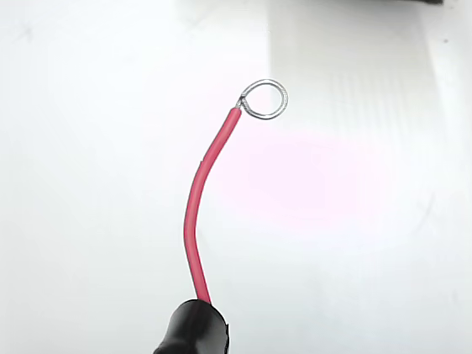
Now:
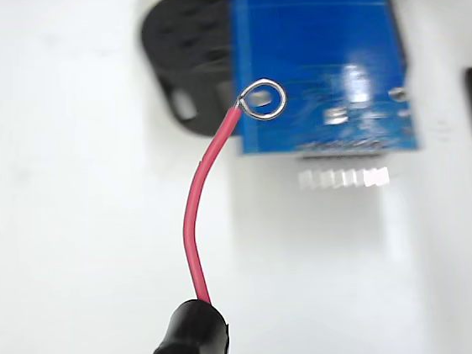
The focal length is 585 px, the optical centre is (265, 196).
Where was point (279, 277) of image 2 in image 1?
[318, 125]
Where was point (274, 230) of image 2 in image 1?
[310, 80]
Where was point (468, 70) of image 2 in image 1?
out of view
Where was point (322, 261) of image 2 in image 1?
[366, 112]
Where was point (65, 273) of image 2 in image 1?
[60, 126]
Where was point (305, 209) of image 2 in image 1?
[343, 63]
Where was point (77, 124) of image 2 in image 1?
out of view
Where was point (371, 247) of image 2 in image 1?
[418, 102]
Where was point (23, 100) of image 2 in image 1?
out of view
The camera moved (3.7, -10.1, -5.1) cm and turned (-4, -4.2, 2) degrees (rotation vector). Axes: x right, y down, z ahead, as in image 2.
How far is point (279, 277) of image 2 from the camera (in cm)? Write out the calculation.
Match in image 1: (318, 125)
Lens distortion: small
With the camera's turn undone = (318, 125) rotated by (4, 4.2, -2) degrees = (359, 80)
Shift in y = 80 - 277 = -197 px
Pixels from centre = 80 - 196 = -116 px
Depth = (focal length * move down - pixels from centre * move ahead) / shift = (585 * (-10.1) - (-116) * (-5.1)) / (-197) = (-5908.5 - 591.6) / (-197) = -6500.1 / (-197) = 33.0 cm
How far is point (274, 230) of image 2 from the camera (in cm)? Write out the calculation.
Match in image 1: (310, 80)
Lens distortion: small
With the camera's turn undone = (310, 80) rotated by (4, 4.2, -2) degrees = (350, 33)
Shift in y = 33 - 230 = -197 px
Pixels from centre = 33 - 196 = -163 px
Depth = (focal length * move down - pixels from centre * move ahead) / shift = (585 * (-10.1) - (-163) * (-5.1)) / (-197) = (-5908.5 - 831.3) / (-197) = -6739.8 / (-197) = 34.2 cm
